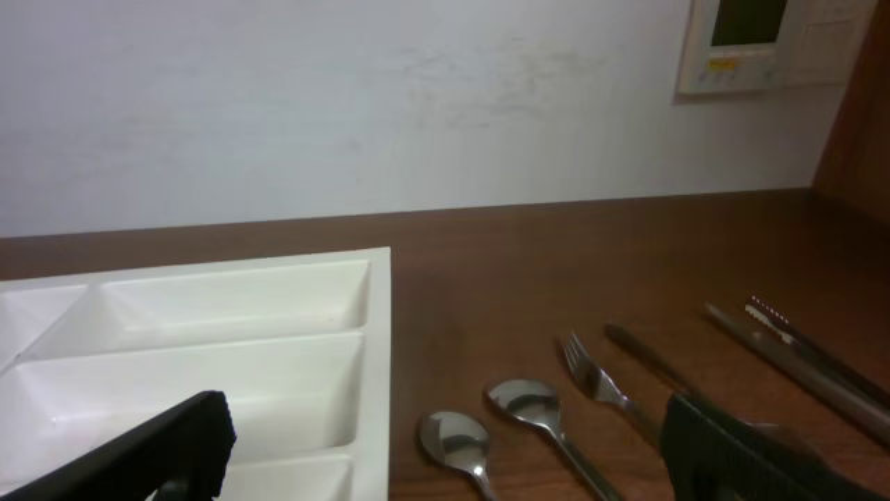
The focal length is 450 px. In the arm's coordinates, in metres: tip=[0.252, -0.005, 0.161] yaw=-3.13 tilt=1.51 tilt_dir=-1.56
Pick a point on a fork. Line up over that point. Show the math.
Fork: pixel (594, 383)
Going straight down, the gripper lands: below the image
Offset right in the image ≈ 0.103 m
Offset up in the image ≈ 0.176 m
Image right, in the arm's axes = (cos(yaw), sin(yaw)) = (cos(-3.13), sin(-3.13)) = (-1.000, -0.012)
Image up, in the arm's axes = (-sin(yaw), cos(yaw)) = (0.012, -1.000)
Move = offset right × image right + offset up × image up = 0.103 × (-1.000, -0.012) + 0.176 × (0.012, -1.000) = (-0.101, -0.177) m
New position = tip + move = (0.252, -0.005) + (-0.101, -0.177) = (0.151, -0.182) m
Length of the move = √((-0.101)² + (-0.177)²) = 0.204 m
Lined up before the move (within 0.02 m)? 0.204 ≥ 0.02, so no
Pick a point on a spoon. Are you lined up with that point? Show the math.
Spoon: pixel (452, 433)
Going straight down, the gripper lands: below the image
Offset right in the image ≈ 0.000 m
Offset up in the image ≈ 0.137 m
Image right, in the arm's axes = (cos(yaw), sin(yaw)) = (cos(-3.13), sin(-3.13)) = (-1.000, -0.012)
Image up, in the arm's axes = (-sin(yaw), cos(yaw)) = (0.012, -1.000)
Move = offset right × image right + offset up × image up = 0.000 × (-1.000, -0.012) + 0.137 × (0.012, -1.000) = (0.002, -0.137) m
New position = tip + move = (0.252, -0.005) + (0.002, -0.137) = (0.254, -0.142) m
Length of the move = √(0.002² + (-0.137)²) = 0.137 m
Lined up (within 0.02 m)? 0.137 ≥ 0.02, so no
